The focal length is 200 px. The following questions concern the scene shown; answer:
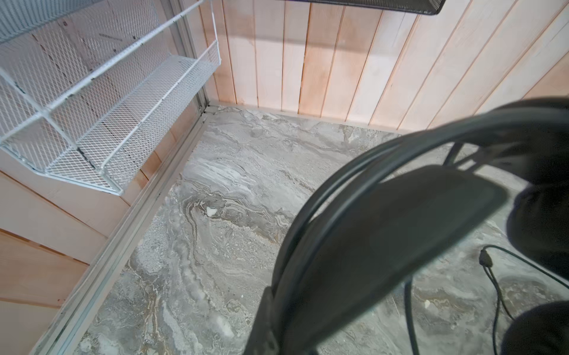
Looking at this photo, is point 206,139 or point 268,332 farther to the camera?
point 206,139

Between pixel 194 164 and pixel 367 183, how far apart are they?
17.39 inches

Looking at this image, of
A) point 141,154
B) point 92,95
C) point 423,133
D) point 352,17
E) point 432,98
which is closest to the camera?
point 423,133

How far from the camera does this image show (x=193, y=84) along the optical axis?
34.9cm

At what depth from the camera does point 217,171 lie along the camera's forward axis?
43.7cm

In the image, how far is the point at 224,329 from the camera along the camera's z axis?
0.283 meters

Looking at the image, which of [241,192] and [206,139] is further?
[206,139]

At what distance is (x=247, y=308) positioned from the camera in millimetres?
298

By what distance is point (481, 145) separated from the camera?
70 mm

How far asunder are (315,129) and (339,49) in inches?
6.73

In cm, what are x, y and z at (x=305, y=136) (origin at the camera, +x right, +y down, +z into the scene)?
(6.8, -11.0, 50.2)

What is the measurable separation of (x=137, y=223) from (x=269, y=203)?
24.9 cm

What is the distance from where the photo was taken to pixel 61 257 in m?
0.321

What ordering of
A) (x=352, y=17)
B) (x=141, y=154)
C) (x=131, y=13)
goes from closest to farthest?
(x=141, y=154) → (x=131, y=13) → (x=352, y=17)

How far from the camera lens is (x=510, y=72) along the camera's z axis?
41.3 centimetres

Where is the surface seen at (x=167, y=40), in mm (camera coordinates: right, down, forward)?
(-238, -287, 427)

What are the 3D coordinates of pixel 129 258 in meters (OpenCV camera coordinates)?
(-0.250, 0.119, 0.334)

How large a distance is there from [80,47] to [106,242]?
0.312 metres

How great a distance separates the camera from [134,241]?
351mm

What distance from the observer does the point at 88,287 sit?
0.333 meters

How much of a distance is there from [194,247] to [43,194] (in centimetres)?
21.9

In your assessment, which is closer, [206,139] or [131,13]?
[131,13]

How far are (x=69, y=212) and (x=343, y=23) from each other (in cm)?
59.3
